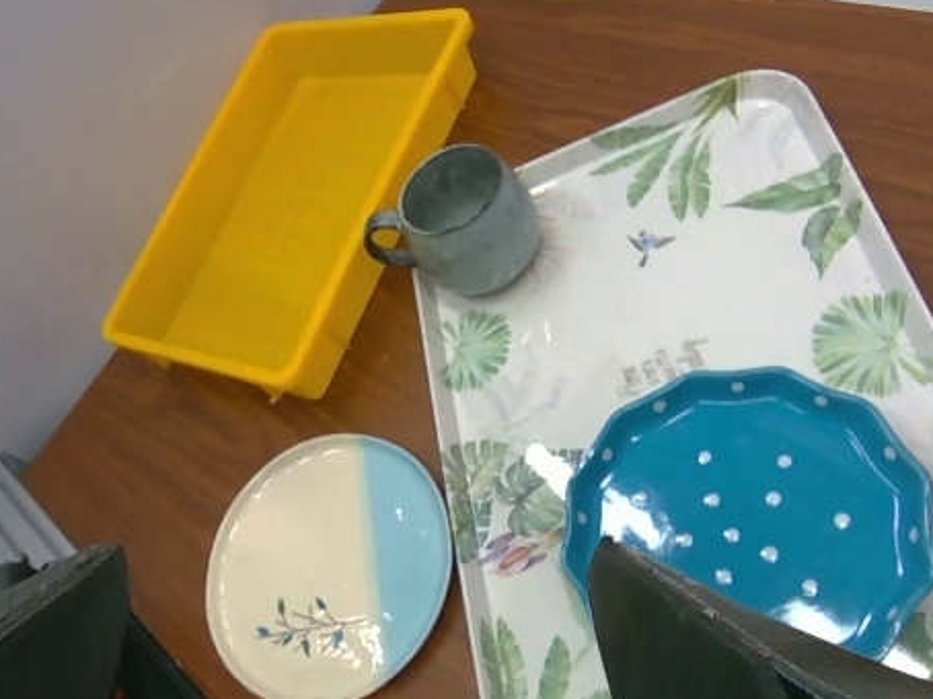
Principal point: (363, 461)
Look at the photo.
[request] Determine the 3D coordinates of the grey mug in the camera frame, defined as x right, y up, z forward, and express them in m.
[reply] [0.073, 0.179, 0.594]
